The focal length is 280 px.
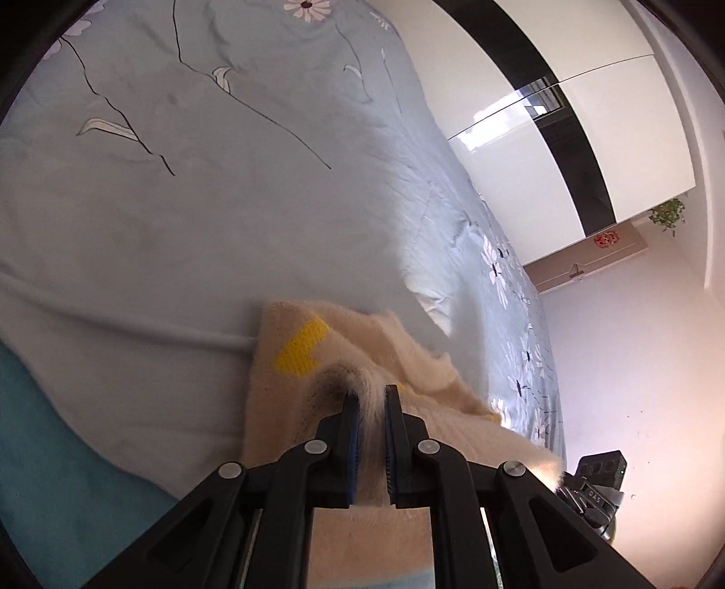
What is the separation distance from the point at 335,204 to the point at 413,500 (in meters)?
0.334

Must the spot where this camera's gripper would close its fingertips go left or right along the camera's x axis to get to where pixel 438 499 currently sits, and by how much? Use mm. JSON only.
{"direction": "right", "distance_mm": 18}

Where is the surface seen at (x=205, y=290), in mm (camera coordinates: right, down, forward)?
(-119, -21, 183)

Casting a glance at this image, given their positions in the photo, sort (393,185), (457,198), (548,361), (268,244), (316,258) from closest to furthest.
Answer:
(268,244), (316,258), (393,185), (457,198), (548,361)

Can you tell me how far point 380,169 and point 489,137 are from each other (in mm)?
1247

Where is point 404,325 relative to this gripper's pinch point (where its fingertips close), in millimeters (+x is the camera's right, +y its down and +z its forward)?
(47, -27, 215)

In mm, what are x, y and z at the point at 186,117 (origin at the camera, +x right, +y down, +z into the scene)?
(-195, -218, 196)

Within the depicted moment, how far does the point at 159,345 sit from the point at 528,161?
1.809 meters

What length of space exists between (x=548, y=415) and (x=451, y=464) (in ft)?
3.452

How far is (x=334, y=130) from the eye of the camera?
0.395 m

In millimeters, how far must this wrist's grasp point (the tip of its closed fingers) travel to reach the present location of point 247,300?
130

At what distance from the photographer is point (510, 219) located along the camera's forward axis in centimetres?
156.4

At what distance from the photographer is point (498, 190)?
1438 mm

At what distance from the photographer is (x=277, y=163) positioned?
27.9 centimetres

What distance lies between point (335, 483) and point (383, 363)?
0.590ft

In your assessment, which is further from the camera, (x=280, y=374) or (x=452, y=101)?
(x=452, y=101)

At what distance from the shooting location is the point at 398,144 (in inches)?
22.93

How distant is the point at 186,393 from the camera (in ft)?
0.480

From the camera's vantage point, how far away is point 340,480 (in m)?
0.068

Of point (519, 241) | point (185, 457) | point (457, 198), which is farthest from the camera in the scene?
point (519, 241)

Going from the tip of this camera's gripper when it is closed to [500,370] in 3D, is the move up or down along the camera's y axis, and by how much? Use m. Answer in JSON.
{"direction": "down", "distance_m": 0.080}

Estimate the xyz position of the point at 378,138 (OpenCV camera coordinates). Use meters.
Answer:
(0.026, -0.386, 0.511)

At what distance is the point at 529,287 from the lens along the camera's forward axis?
1.345 metres

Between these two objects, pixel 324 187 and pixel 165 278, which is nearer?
pixel 165 278

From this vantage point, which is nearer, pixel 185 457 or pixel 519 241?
pixel 185 457

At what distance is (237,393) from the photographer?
17.3 centimetres

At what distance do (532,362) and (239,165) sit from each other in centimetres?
99.6
